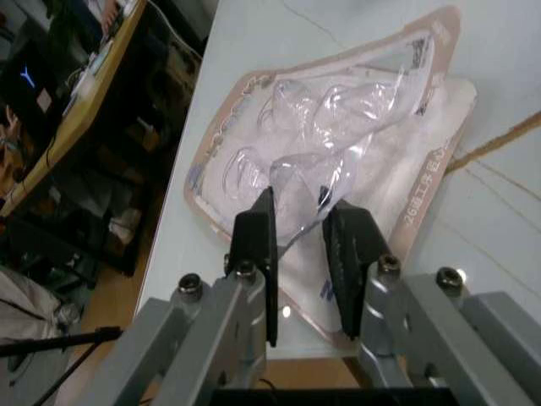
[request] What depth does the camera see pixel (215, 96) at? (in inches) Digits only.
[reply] 10.7
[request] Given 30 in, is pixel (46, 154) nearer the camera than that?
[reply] no
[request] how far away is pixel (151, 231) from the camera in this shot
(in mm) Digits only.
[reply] 1915
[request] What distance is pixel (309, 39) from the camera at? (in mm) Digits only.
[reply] 209
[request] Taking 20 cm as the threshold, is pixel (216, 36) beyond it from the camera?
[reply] yes
